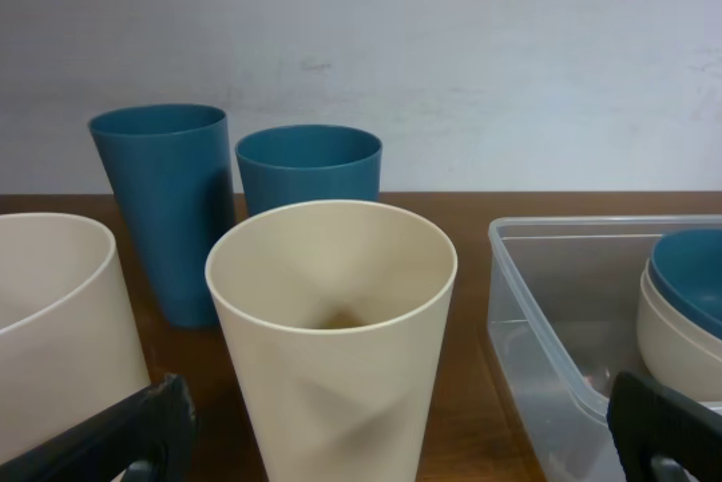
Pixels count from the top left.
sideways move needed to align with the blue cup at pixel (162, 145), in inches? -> left 6.2
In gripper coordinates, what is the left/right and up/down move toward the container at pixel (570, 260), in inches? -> right 5.3, down 3.9
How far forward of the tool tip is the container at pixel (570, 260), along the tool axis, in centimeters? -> 24.5
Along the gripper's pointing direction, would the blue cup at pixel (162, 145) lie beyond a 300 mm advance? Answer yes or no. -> no
